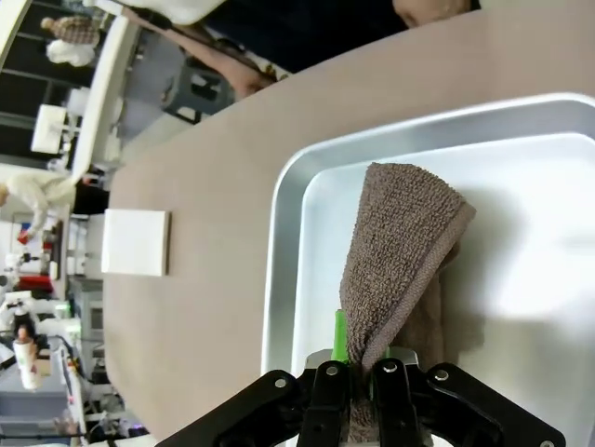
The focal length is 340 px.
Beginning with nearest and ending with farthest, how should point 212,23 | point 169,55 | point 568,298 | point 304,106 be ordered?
point 568,298 → point 304,106 → point 212,23 → point 169,55

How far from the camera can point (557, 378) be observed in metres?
0.147

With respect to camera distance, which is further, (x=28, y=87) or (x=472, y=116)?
(x=28, y=87)

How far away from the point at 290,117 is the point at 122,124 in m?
4.330

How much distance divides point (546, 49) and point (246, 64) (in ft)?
1.393

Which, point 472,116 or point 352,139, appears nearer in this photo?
point 472,116

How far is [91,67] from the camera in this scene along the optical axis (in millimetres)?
4220

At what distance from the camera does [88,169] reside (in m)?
1.469

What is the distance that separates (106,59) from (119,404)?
2238 mm

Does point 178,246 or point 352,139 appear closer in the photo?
point 352,139

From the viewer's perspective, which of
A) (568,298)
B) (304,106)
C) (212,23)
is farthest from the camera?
(212,23)

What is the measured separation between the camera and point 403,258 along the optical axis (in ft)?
0.356

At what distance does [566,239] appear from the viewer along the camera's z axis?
0.157m

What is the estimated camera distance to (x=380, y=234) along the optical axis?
11.5 cm

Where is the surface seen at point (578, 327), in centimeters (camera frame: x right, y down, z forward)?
(17.0, 5.6, 14.4)

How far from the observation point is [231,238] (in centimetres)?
39.8

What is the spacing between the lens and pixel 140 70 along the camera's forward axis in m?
3.659

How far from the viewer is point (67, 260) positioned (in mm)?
1715

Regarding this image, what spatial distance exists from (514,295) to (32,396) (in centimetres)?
612.1

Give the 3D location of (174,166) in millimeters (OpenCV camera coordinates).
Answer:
(-203, -113, 548)

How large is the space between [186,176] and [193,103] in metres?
1.567

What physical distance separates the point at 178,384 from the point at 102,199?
204.2 cm

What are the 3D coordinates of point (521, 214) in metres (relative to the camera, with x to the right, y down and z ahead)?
(0.143, -0.011, 0.180)
